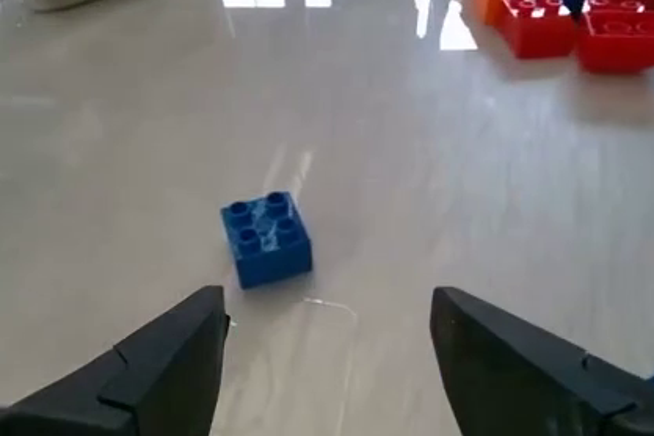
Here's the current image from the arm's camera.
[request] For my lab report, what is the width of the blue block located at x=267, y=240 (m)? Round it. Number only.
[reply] 0.03
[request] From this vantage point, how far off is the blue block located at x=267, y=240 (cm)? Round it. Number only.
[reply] 20
